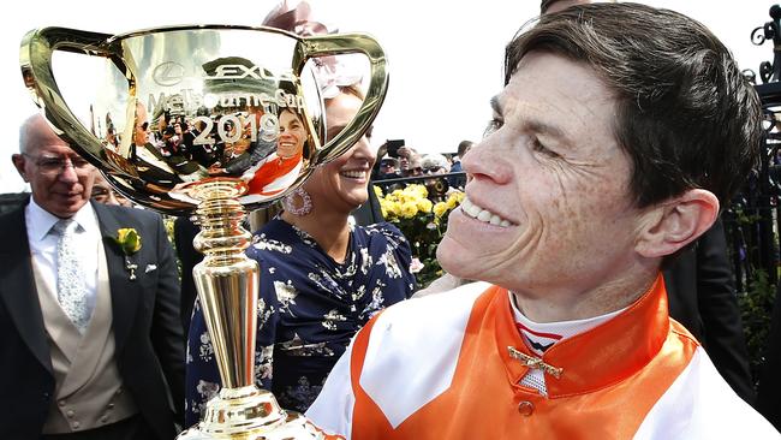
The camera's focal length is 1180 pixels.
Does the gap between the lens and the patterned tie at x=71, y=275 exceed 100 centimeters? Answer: yes
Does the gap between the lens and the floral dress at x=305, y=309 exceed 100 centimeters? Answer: yes
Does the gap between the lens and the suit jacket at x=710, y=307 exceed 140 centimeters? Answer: yes
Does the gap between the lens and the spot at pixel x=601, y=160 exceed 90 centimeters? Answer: yes
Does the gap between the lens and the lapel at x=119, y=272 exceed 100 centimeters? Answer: yes
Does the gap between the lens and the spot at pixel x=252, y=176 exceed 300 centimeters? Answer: no
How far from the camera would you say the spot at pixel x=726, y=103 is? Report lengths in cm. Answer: I'd say 157 centimeters.
